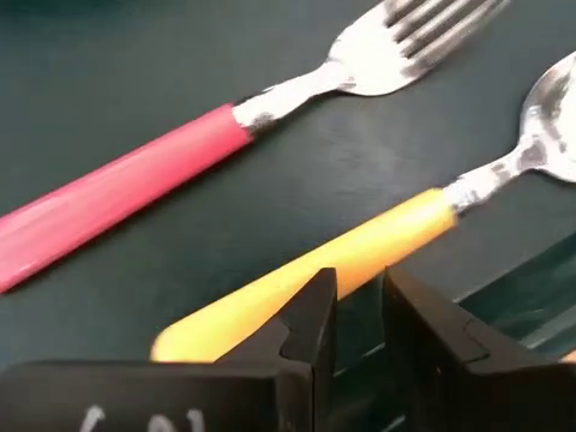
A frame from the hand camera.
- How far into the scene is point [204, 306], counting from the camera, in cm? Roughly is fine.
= 12
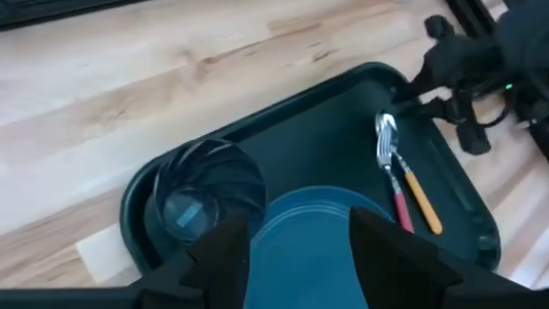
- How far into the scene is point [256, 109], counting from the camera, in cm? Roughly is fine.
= 43
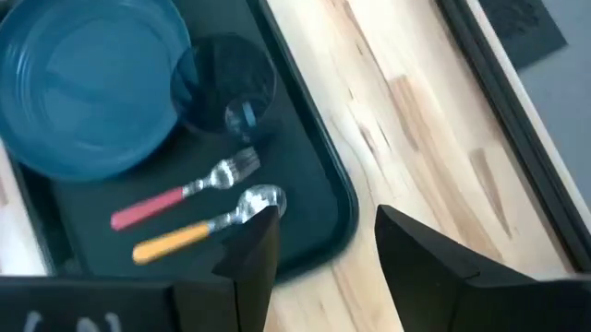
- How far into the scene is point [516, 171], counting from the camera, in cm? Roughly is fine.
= 34
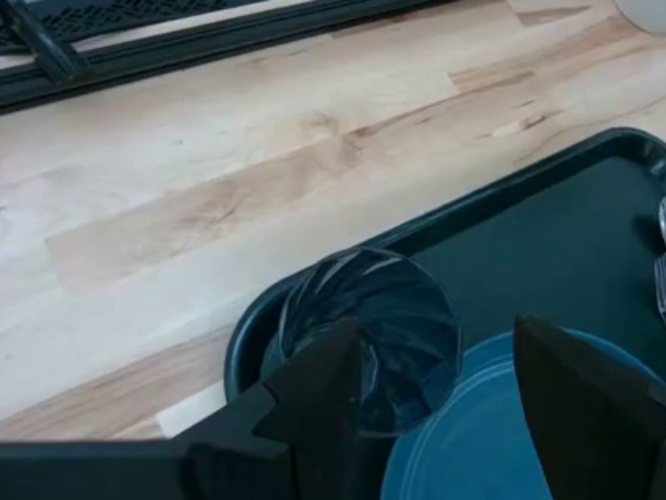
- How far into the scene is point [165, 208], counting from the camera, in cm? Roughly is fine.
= 37
